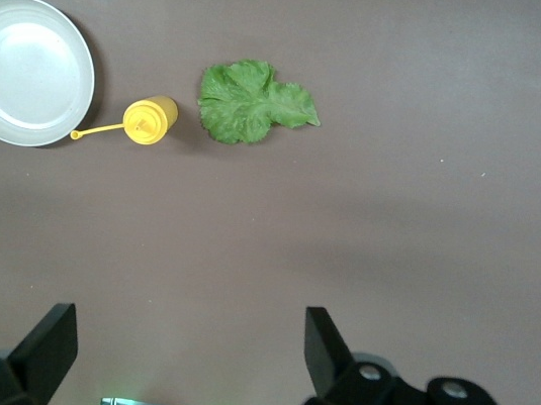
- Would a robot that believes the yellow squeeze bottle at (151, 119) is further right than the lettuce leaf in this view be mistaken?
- Yes.
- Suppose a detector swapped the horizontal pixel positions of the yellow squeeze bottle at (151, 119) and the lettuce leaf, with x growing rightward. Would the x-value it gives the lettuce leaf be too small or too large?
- Too small.
